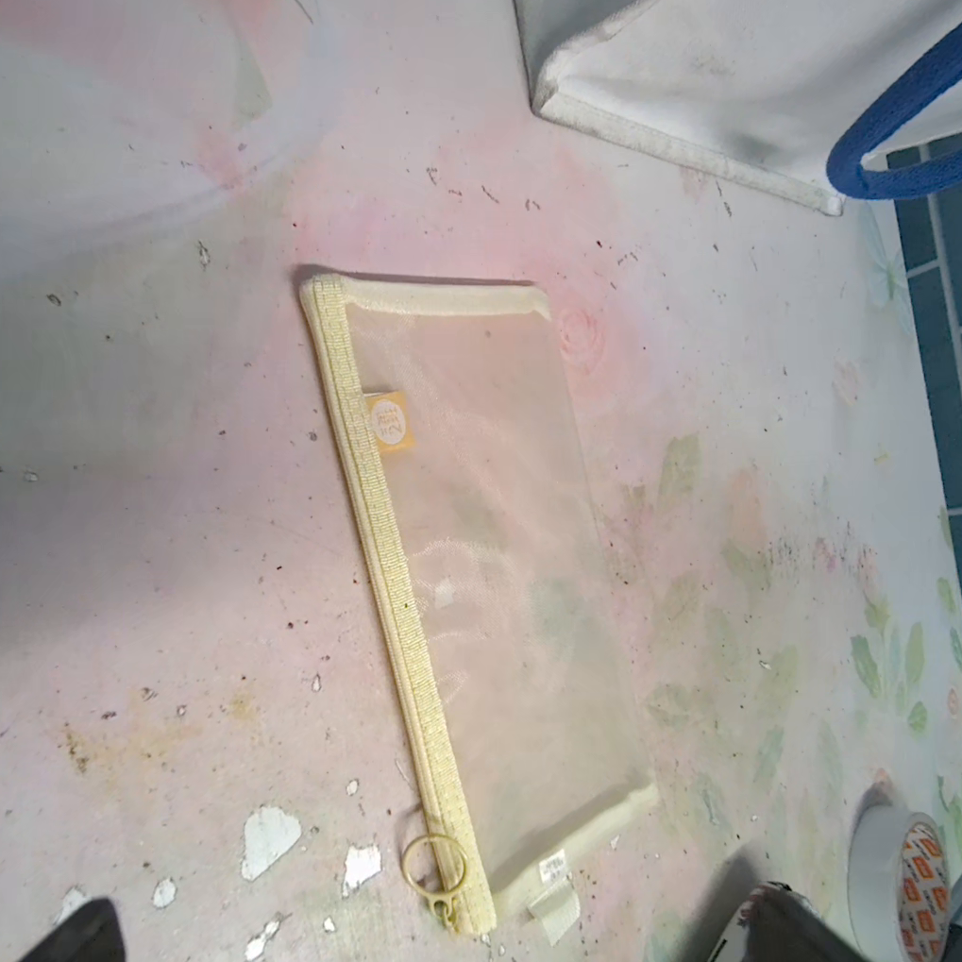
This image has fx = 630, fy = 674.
Would the tool's pointing direction hit within 10 mm of the yellow pouch at (446, 387)?
Nope
If we only count the gripper's forward direction, how far is the yellow pouch at (446, 387) from the fingertips (millimetres)?
Approx. 187 mm.
